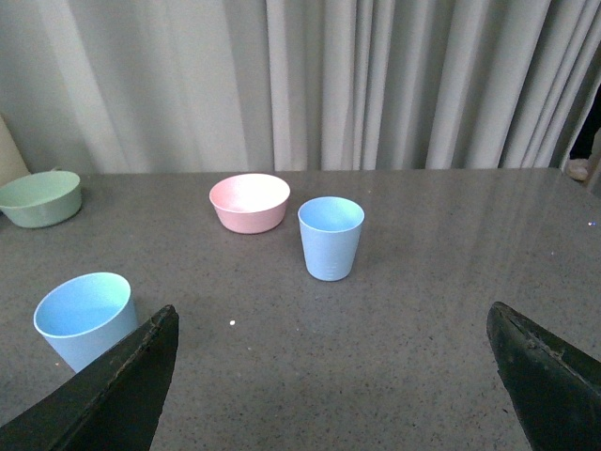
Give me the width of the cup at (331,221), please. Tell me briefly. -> Just about 0.065 meters.
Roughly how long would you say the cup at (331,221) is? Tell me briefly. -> I make the cup at (331,221) about 0.103 meters.
